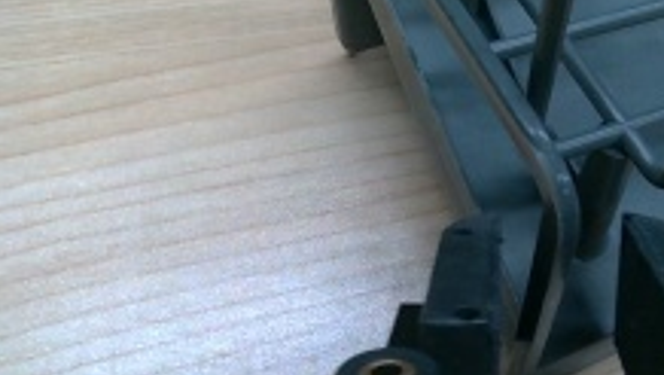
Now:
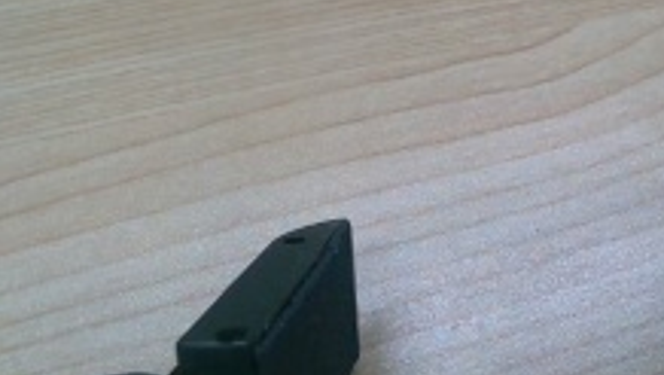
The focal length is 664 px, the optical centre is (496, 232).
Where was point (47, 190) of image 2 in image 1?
[123, 94]
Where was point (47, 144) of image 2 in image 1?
[121, 59]
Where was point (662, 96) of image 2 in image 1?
hidden
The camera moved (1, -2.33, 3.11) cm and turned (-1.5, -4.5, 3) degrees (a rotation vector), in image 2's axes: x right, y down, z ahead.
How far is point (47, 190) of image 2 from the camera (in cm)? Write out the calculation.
Same point in image 1: (123, 94)
Lens distortion: small
Without the rotation = (123, 94) rotated by (1.5, 4.5, -3) degrees = (180, 99)
Parallax in x = 180 - 47 = 133 px
Pixels from centre = 180 - 496 = -316 px
Depth = (focal length × move right - pixels from centre × move ahead) / parallax = (664 × 1 - (-316) × 3.11) / 133 = (664 - (-982.76)) / 133 = 1646.76 / 133 = 12.4 cm
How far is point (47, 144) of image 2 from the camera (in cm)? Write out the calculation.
Same point in image 1: (121, 59)
Lens distortion: small
Without the rotation = (121, 59) rotated by (1.5, 4.5, -3) degrees = (176, 66)
Parallax in x = 176 - 47 = 129 px
Pixels from centre = 176 - 496 = -320 px
Depth = (focal length × move right - pixels from centre × move ahead) / parallax = (664 × 1 - (-320) × 3.11) / 129 = (664 - (-995.2)) / 129 = 1659.2 / 129 = 12.9 cm
